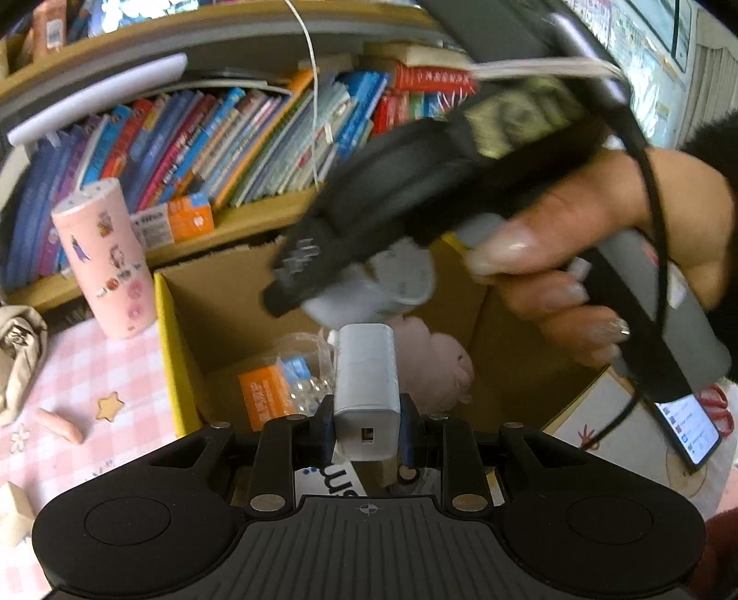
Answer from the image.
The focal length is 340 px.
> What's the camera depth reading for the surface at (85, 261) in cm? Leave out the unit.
24.9
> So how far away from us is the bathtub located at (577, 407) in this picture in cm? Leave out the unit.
No bathtub in view.
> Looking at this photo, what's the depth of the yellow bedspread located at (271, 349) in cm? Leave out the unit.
Not in frame.
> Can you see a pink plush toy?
Yes.
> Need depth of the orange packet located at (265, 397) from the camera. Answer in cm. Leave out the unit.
23.6
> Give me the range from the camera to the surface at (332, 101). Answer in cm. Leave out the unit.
44.1
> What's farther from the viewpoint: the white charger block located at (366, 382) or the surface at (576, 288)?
white charger block located at (366, 382)
